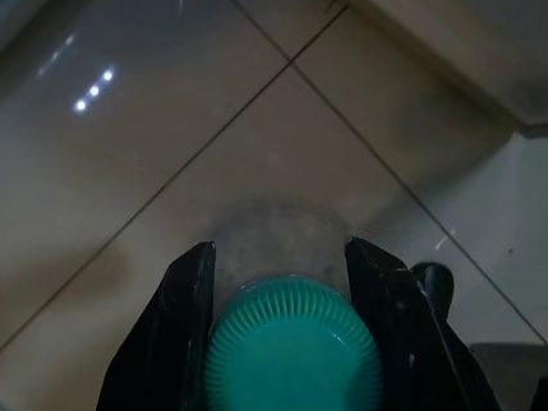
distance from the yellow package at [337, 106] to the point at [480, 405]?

I'd need a view that shows the yellow package, and this one doesn't.

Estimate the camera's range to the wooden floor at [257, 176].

I can't find the wooden floor in this picture.

